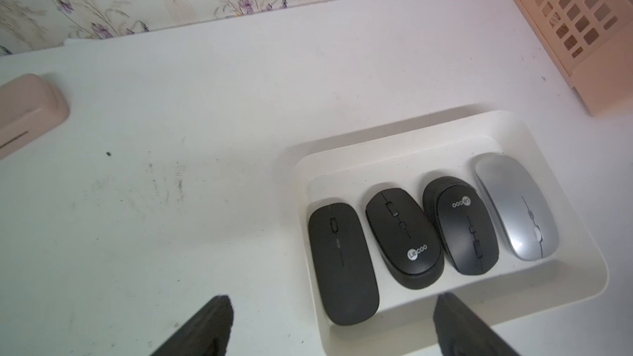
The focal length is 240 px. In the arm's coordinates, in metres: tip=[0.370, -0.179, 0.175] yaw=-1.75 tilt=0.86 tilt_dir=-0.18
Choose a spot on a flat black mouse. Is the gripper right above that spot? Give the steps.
Flat black mouse: pixel (343, 262)
Going straight down, the gripper lands at: (336, 287)
Gap right in the image ≈ 0.007 m
Gap up in the image ≈ 0.023 m
Image right, in the arm's axes = (cos(yaw), sin(yaw)) = (cos(-1.75), sin(-1.75)) = (-0.178, -0.984)
Image up, in the arm's axes = (-sin(yaw), cos(yaw)) = (0.984, -0.178)
Move = gap right * image right + gap up * image up = 0.007 * (-0.178, -0.984) + 0.023 * (0.984, -0.178) = (0.021, -0.011) m
Goal = tip + move = (0.370, -0.179) + (0.021, -0.011) = (0.391, -0.190) m
Distance to move = sqrt(0.021^2 + (-0.011)^2) = 0.024 m
Lined up (within 0.02 m)? 0.024 >= 0.02, so no
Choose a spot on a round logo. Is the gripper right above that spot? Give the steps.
Round logo: pixel (413, 254)
Going straight down, the gripper lands at: (336, 287)
Gap right in the image ≈ 0.077 m
Gap up in the image ≈ 0.028 m
Image right, in the arm's axes = (cos(yaw), sin(yaw)) = (cos(-1.75), sin(-1.75)) = (-0.178, -0.984)
Image up, in the arm's axes = (-sin(yaw), cos(yaw)) = (0.984, -0.178)
Move = gap right * image right + gap up * image up = 0.077 * (-0.178, -0.984) + 0.028 * (0.984, -0.178) = (0.014, -0.081) m
Goal = tip + move = (0.370, -0.179) + (0.014, -0.081) = (0.384, -0.260) m
Distance to move = sqrt(0.014^2 + (-0.081)^2) = 0.082 m
Lined up (within 0.02 m)? 0.082 >= 0.02, so no
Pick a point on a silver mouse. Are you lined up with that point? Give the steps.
Silver mouse: pixel (516, 205)
Going straight down, the gripper lands at: (336, 287)
Gap right in the image ≈ 0.198 m
Gap up in the image ≈ 0.075 m
Image right, in the arm's axes = (cos(yaw), sin(yaw)) = (cos(-1.75), sin(-1.75)) = (-0.178, -0.984)
Image up, in the arm's axes = (-sin(yaw), cos(yaw)) = (0.984, -0.178)
Move = gap right * image right + gap up * image up = 0.198 * (-0.178, -0.984) + 0.075 * (0.984, -0.178) = (0.039, -0.208) m
Goal = tip + move = (0.370, -0.179) + (0.039, -0.208) = (0.409, -0.387) m
Distance to move = sqrt(0.039^2 + (-0.208)^2) = 0.212 m
Lined up (within 0.02 m)? 0.212 >= 0.02, so no
